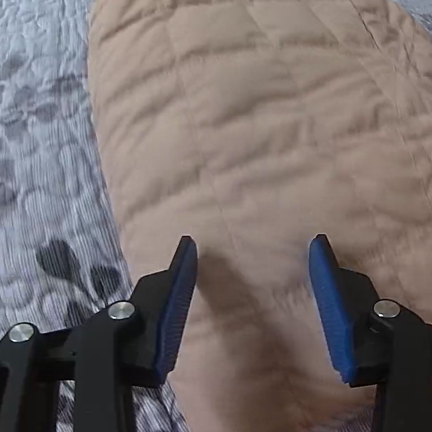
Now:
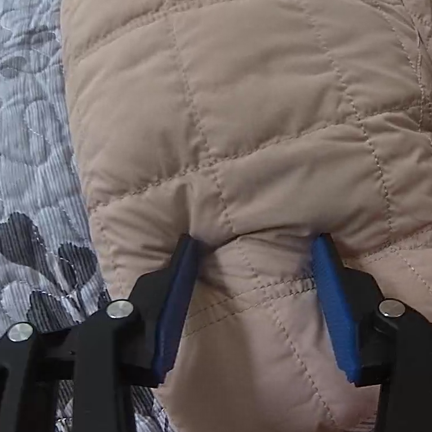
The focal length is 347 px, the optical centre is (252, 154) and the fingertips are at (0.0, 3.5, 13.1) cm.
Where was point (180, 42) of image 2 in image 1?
[189, 91]
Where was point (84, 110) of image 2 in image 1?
[113, 150]
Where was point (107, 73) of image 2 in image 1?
[132, 120]
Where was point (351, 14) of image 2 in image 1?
[328, 64]
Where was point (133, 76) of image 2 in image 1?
[153, 123]
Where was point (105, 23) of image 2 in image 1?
[128, 79]
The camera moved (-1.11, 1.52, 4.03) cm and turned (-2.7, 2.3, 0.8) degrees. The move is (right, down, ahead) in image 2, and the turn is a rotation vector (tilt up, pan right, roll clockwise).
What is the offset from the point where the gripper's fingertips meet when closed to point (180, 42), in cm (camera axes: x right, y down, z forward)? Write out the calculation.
Same point in image 1: (189, 91)
Lens distortion: too large to triangulate
Depth: about 13.1 cm
Right of the camera: about -2.8 cm
Down from the camera: about -4.5 cm
Offset = (right, down, depth) - fingertips = (-2.8, -4.5, 13.1) - (0.0, 3.5, 13.1) = (-2.8, -8.0, 0.0) cm
Is that point where the fingertips would close? no
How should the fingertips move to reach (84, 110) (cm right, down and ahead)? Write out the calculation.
Same point in image 1: (113, 150)
Lens distortion: too large to triangulate
Depth: about 13.5 cm
Right of the camera: about -7.2 cm
Down from the camera: about -1.9 cm
Offset = (right, down, depth) - fingertips = (-7.2, -1.9, 13.5) - (0.0, 3.5, 13.1) = (-7.2, -5.4, 0.4) cm
Is that point where the fingertips would close? no
